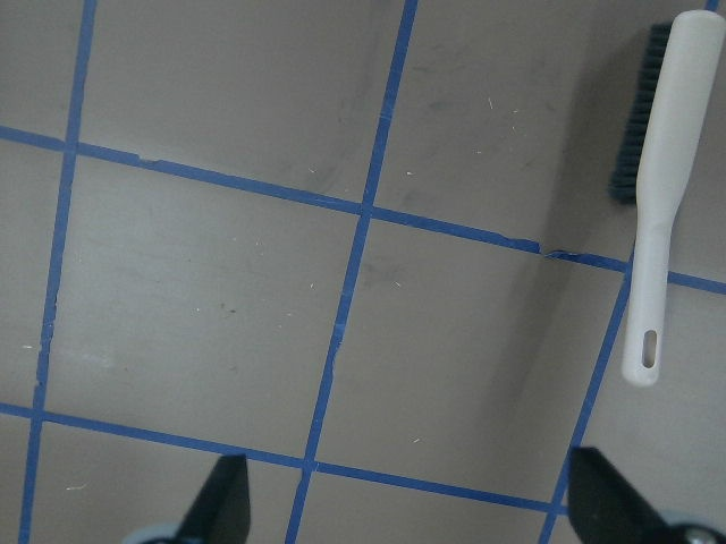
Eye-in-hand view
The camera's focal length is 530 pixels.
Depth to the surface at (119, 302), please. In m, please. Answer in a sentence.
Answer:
It's 0.450 m away.
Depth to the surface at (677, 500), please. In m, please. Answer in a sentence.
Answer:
It's 0.504 m away.
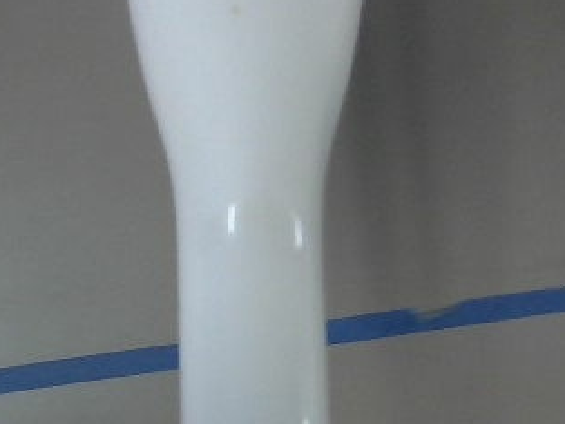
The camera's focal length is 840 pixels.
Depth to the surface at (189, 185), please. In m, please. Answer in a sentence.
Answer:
It's 0.146 m away.
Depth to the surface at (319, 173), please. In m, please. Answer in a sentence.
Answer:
It's 0.148 m away.
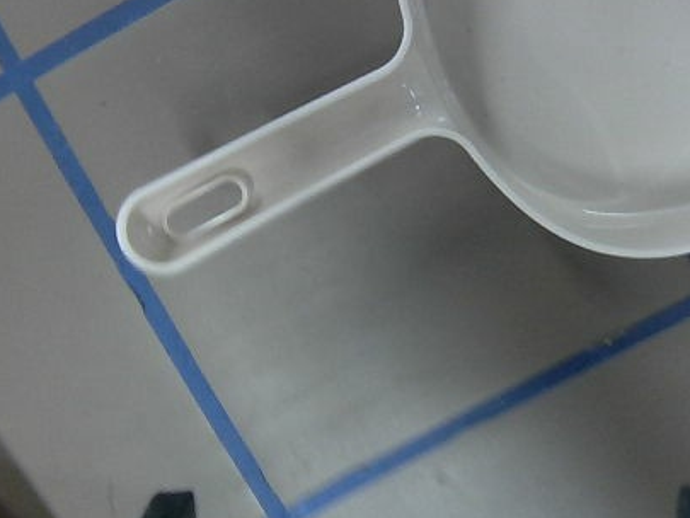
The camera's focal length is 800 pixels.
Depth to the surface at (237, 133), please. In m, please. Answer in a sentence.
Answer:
It's 0.372 m away.
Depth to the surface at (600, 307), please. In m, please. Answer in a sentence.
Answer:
It's 0.375 m away.
